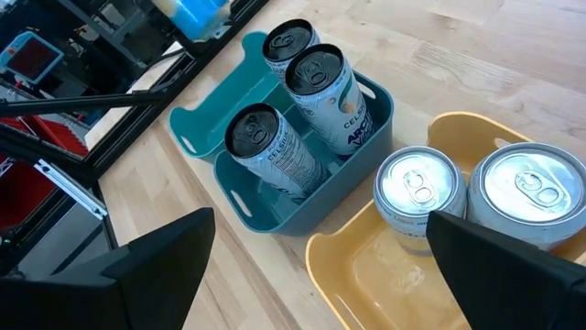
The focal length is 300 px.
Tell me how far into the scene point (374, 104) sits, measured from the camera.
It's 344 millimeters away.
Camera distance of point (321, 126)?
I'd say 284 millimeters.
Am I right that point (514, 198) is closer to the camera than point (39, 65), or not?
yes
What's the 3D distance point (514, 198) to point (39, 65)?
Straight line: 2934 millimeters.
